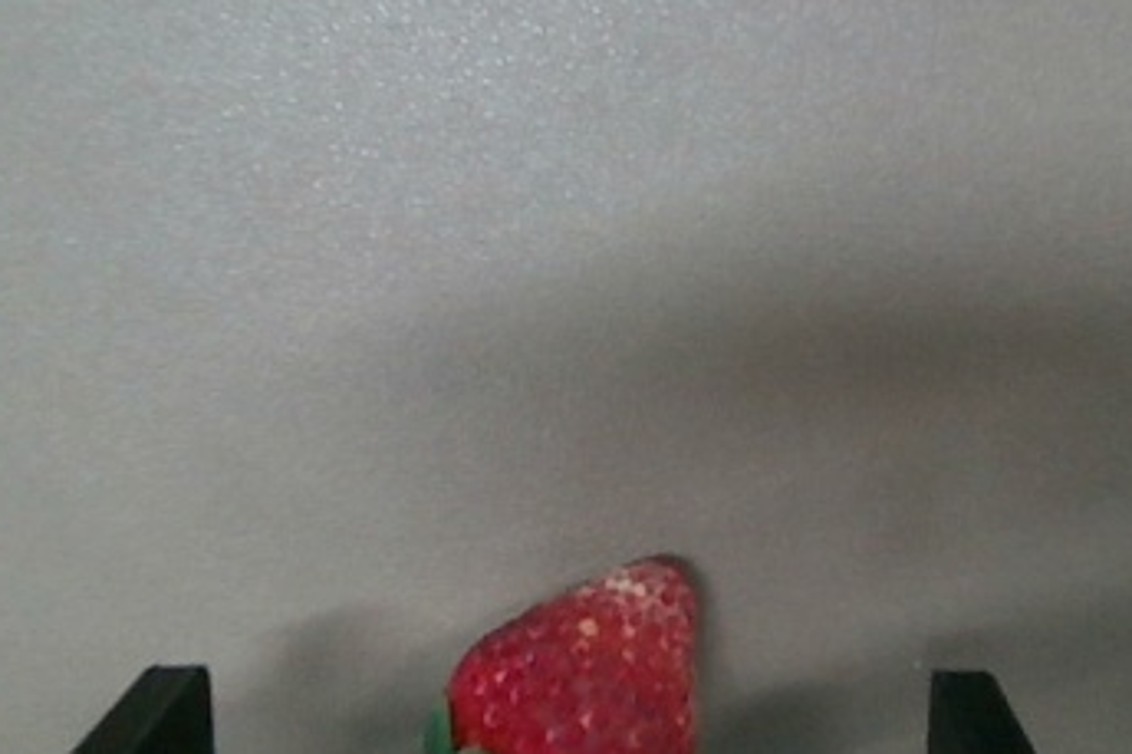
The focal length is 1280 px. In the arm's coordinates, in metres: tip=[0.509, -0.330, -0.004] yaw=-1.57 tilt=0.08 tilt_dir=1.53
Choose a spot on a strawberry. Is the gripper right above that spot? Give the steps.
Strawberry: pixel (564, 719)
Spot straight below the gripper: (572, 704)
Error right in the picture ~ 0.003 m
Error up in the picture ~ 0.009 m
Picture right, in the arm's axes = (cos(yaw), sin(yaw)) = (cos(-1.57), sin(-1.57)) = (0.001, -1.000)
Picture up, in the arm's axes = (-sin(yaw), cos(yaw)) = (1.000, 0.001)
Move = error right * picture right + error up * picture up = 0.003 * (0.001, -1.000) + 0.009 * (1.000, 0.001) = (0.009, -0.003) m
Target = tip + move = (0.509, -0.330) + (0.009, -0.003) = (0.518, -0.333) m
Distance to move = sqrt(0.009**2 + (-0.003)**2) = 0.009 m
Lined up (within 0.02 m)? 0.009 < 0.02, so yes
